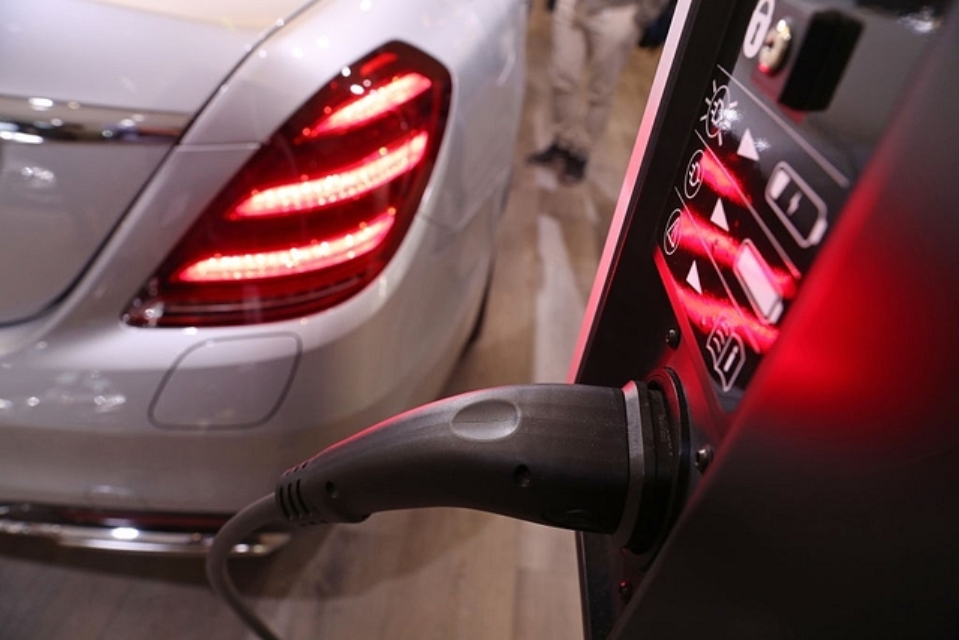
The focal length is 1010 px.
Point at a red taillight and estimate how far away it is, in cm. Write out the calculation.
Location: (310, 203)
Edges: (140, 325), (445, 74)
Span in pixels = sqrt((445 - 140)^2 + (325 - 74)^2) = 395 px
Physical span ≈ 37.8 cm
Depth = focal length * physical span / span in pixels = 1010 * 37.8 / 395 = 96.7 cm
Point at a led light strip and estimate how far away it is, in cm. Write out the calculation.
Location: (292, 257)
Edges: (180, 281), (391, 227)
Span in pixels = sqrt((391 - 180)^2 + (281 - 227)^2) = 218 px
Physical span ≈ 21.0 cm
Depth = focal length * physical span / span in pixels = 1010 * 21.0 / 218 = 97.3 cm
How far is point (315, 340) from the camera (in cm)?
98.8
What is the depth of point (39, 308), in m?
0.970
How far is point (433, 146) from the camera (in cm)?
101.8
